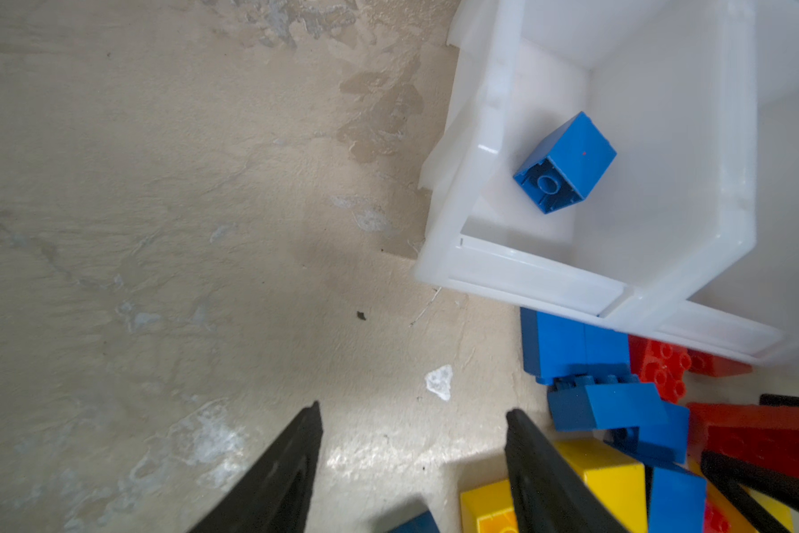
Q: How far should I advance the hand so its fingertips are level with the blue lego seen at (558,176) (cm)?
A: 10.9 centimetres
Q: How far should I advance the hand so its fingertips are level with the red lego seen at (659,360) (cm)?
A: 7.7 centimetres
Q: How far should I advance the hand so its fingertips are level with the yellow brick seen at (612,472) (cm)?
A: 2.8 centimetres
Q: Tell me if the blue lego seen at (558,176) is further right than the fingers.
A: yes
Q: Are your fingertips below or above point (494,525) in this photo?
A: above
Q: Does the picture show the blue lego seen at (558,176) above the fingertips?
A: yes
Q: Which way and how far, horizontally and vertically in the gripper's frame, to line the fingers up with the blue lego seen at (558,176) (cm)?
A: right 8.3 centimetres, up 5.0 centimetres
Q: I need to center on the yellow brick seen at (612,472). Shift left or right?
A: right
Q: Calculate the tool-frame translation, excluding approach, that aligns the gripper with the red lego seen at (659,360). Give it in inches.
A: right 6.1 inches, down 2.0 inches
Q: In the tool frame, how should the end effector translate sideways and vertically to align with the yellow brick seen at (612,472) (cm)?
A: right 10.1 centimetres, down 7.2 centimetres
